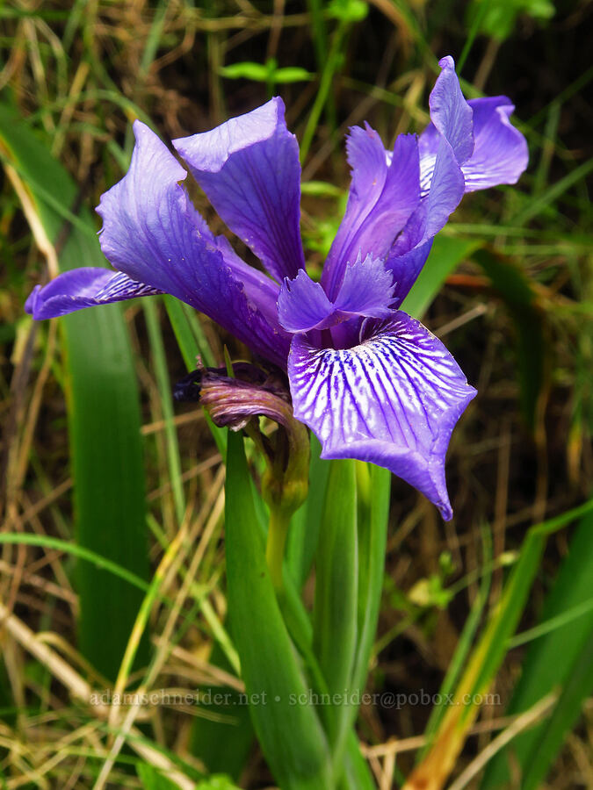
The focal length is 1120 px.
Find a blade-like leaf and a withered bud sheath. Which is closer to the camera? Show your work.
Blade-like leaf: pixel (437, 271), depth ≈ 23.2 cm
Withered bud sheath: pixel (253, 405), depth ≈ 16.7 cm
Comparison: 16.7 < 23.2
Closer to the camera: withered bud sheath
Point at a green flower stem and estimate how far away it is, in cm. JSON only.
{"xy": [277, 543], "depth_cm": 18.6}
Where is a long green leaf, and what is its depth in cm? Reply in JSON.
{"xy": [337, 595], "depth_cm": 19.2}
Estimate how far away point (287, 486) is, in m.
0.18
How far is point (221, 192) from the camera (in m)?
0.18
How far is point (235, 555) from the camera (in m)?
0.18
